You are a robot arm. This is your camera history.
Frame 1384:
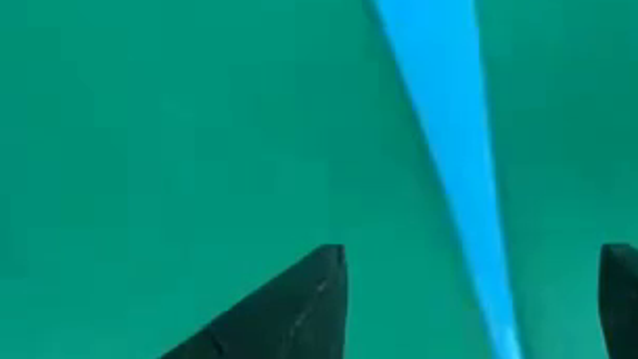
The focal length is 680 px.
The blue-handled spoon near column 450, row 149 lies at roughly 0.140 metres from the camera.
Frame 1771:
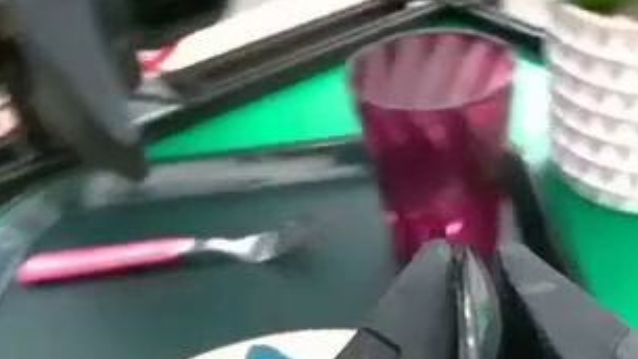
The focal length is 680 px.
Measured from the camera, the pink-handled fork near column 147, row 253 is 0.428 metres away.
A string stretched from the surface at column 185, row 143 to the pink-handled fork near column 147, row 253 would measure 0.131 metres.
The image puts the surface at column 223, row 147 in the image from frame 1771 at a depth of 0.527 metres.
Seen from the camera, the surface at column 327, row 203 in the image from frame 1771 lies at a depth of 0.448 metres.
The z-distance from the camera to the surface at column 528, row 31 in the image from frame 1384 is 0.129 metres.
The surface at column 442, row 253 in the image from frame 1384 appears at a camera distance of 0.146 metres.
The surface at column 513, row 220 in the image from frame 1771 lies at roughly 0.398 metres from the camera.
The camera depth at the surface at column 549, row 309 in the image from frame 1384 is 0.140 metres.
